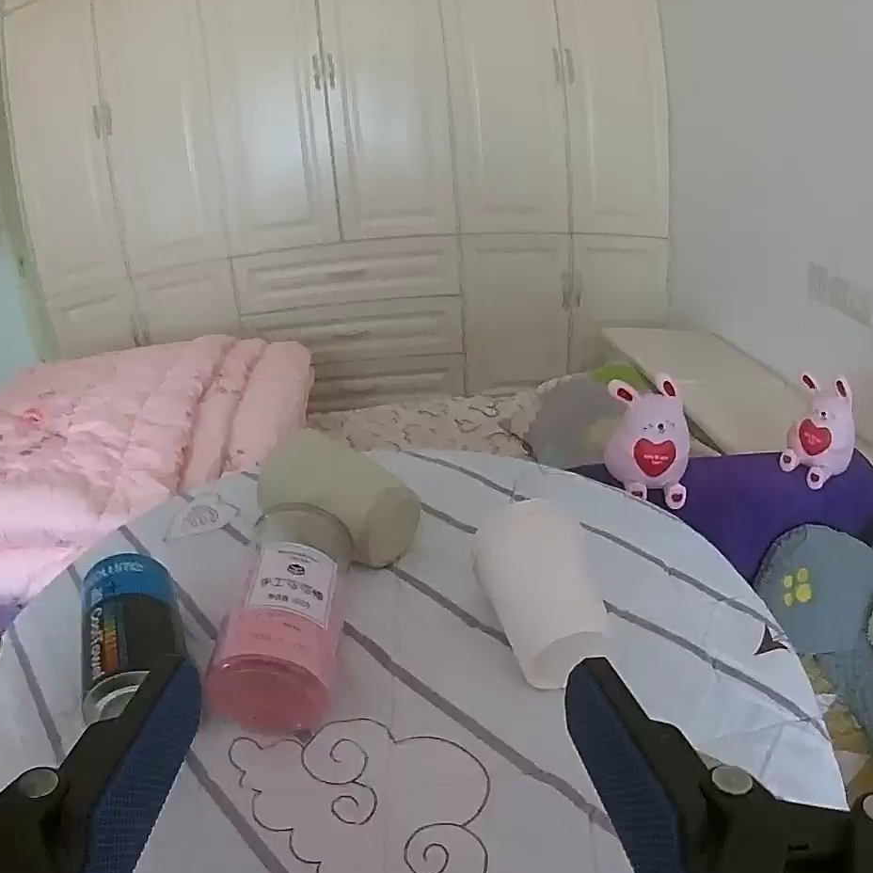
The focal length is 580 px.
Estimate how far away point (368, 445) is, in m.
1.484
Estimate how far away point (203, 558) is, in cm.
42.9
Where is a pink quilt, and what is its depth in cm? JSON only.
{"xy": [80, 445], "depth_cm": 103.1}
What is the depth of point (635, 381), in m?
1.289
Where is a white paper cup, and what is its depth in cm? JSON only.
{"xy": [530, 547], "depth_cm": 31.4}
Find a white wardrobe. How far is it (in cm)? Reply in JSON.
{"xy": [362, 119], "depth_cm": 157.6}
